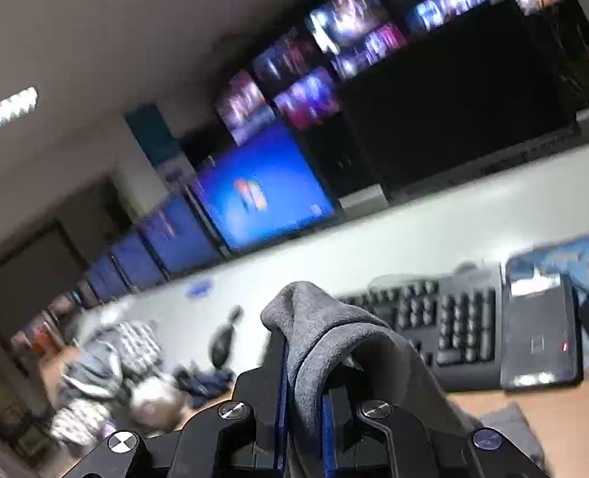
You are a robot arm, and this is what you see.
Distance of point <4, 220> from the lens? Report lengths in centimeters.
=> 286.7 cm
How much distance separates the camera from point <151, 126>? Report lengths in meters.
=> 3.745 m
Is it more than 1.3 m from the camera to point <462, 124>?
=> no
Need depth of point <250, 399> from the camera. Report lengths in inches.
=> 3.4 in
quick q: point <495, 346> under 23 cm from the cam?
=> no
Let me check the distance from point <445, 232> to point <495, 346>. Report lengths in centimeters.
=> 25.2 cm
